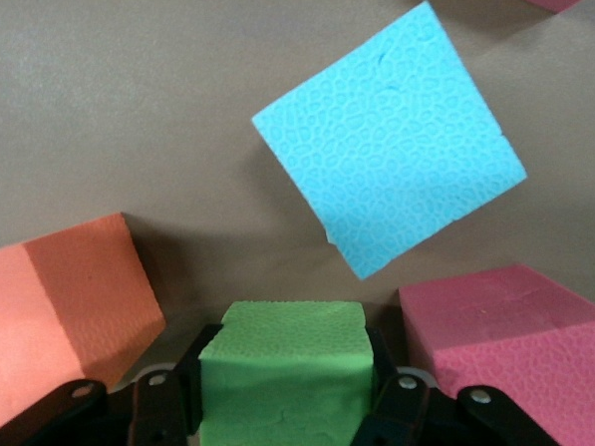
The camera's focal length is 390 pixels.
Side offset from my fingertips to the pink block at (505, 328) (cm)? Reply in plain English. 7.4 centimetres right, more or less.
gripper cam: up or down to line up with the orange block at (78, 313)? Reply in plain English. Up, in the image.
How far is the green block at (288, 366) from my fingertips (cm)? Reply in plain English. Around 4.5 centimetres to the green block at (288, 366).
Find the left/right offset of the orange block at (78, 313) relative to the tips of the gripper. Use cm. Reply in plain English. Best guess: 7.0 centimetres left.
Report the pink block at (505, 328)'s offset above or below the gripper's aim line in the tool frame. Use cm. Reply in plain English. Roughly 2.5 centimetres up.
